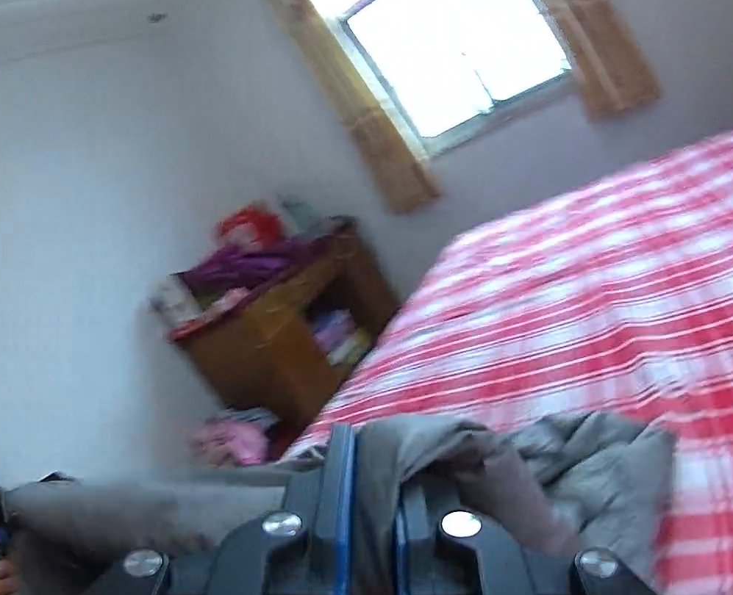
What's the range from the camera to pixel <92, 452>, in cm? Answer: Close to 162 centimeters.
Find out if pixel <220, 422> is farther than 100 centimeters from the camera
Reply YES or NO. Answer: YES
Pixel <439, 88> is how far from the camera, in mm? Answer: Its depth is about 2182 millimeters.
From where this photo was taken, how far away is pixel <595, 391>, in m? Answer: It's roughly 0.50 meters from the lens.
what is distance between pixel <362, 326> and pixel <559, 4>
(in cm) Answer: About 200 centimeters apart.
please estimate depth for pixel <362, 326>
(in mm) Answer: 2564 millimeters from the camera.
